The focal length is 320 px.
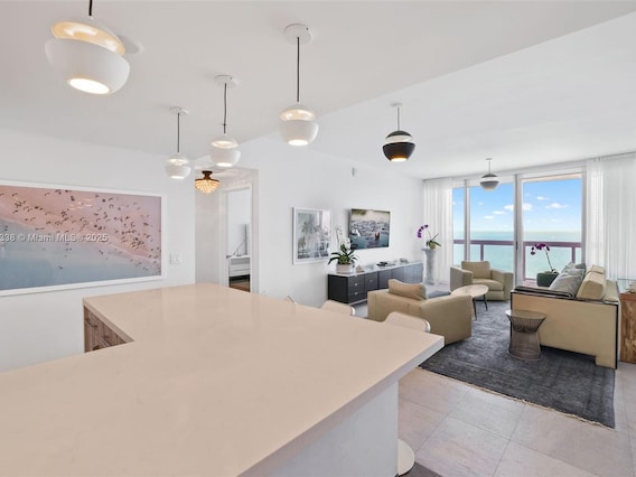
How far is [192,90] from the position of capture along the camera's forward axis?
2072 mm

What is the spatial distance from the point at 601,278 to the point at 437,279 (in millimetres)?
4146

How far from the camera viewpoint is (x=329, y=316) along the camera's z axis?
1.85 metres

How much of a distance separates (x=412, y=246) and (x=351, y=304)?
3278 mm

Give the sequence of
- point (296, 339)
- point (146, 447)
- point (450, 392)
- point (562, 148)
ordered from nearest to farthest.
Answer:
point (146, 447) → point (296, 339) → point (450, 392) → point (562, 148)

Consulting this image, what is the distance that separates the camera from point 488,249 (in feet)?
23.8

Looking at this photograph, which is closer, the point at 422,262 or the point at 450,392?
the point at 450,392

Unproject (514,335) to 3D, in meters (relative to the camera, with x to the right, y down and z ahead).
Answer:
(2.19, 1.08, 3.48)

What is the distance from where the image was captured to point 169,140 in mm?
3160

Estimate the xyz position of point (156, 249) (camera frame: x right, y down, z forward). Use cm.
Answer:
(-185, 12, 366)

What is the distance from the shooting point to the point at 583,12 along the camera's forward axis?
132 centimetres

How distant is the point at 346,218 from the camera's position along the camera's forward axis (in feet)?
19.3

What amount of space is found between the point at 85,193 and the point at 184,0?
2.64m

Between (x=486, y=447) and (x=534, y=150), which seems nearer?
(x=486, y=447)

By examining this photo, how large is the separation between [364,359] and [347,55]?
58.9 inches

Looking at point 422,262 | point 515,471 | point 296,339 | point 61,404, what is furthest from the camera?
point 422,262

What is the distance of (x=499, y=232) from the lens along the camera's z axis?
7.02 metres

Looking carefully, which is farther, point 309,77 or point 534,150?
point 534,150

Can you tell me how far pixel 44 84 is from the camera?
1.98 metres

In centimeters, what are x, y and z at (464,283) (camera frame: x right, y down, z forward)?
(261, 81, 558)

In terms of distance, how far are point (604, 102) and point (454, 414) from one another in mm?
3410

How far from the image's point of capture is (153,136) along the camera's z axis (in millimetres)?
3011

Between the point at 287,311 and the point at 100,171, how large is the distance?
2709 millimetres
